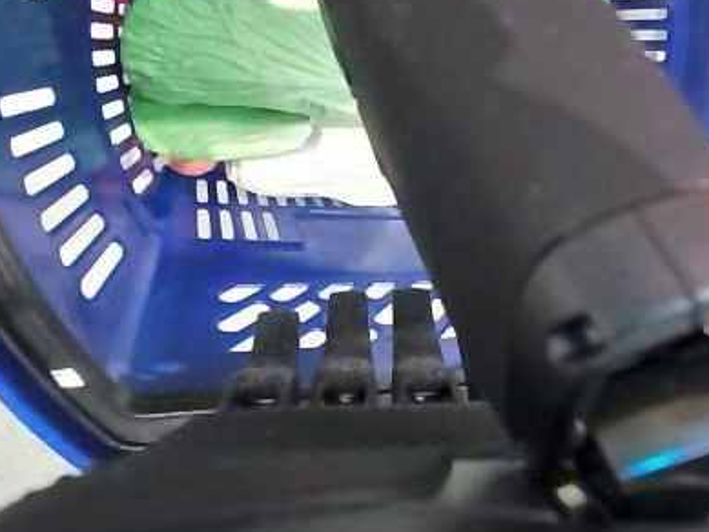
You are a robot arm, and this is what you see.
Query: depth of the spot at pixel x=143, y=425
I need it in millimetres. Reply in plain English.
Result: From where the picture was taken, the spot at pixel x=143, y=425 is about 193mm away.
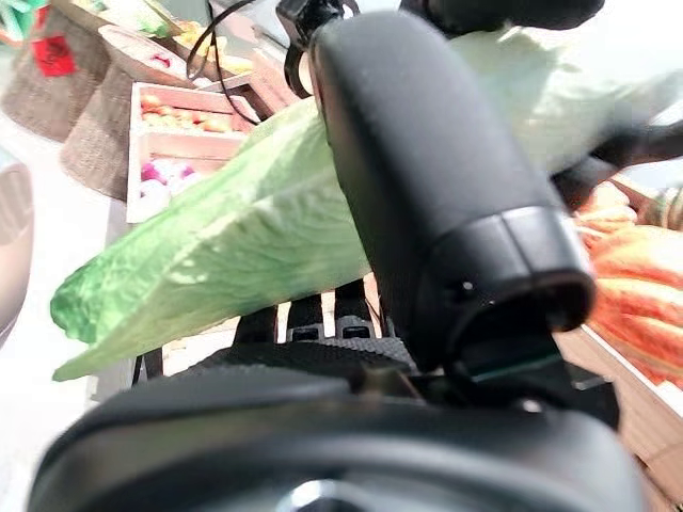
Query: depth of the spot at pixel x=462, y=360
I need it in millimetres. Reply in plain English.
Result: From where the picture was taken, the spot at pixel x=462, y=360 is about 55mm away.
